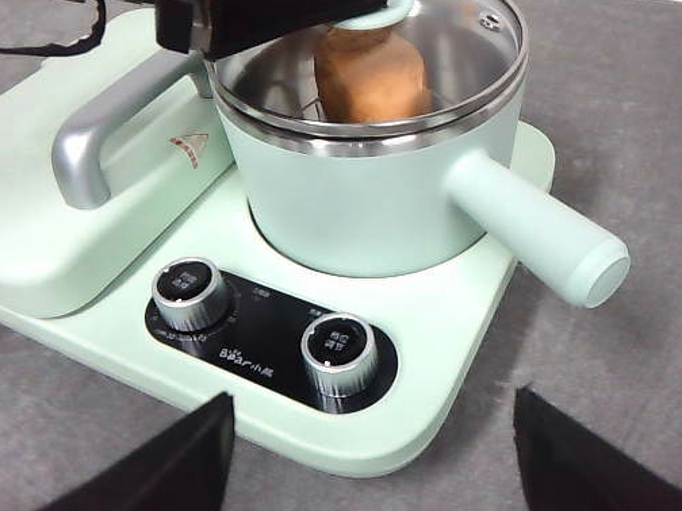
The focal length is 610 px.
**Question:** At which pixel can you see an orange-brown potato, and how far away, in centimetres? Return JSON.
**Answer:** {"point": [372, 70], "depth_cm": 30}

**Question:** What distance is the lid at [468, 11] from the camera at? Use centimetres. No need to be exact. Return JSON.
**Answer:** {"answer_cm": 33}

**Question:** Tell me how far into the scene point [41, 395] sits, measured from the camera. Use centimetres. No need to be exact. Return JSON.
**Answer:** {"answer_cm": 36}

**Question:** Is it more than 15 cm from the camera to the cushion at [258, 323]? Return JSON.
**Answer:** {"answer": null}

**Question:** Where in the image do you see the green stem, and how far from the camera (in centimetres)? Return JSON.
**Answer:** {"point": null, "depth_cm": null}

